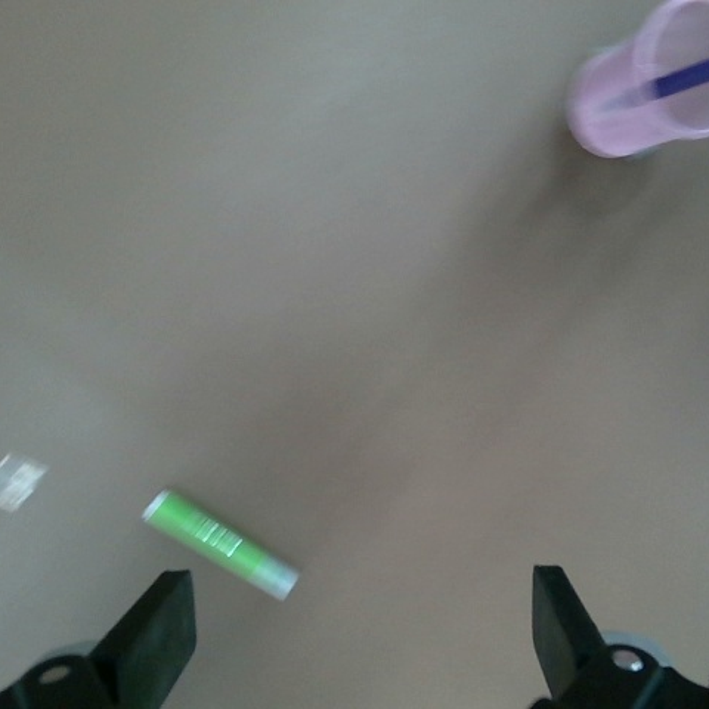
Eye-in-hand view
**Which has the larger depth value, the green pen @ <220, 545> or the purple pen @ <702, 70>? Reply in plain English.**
The more distant is the green pen.

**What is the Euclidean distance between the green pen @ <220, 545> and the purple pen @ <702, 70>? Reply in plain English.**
The distance is about 49.3 centimetres.

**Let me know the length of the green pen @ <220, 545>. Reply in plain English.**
Around 13.3 centimetres long.

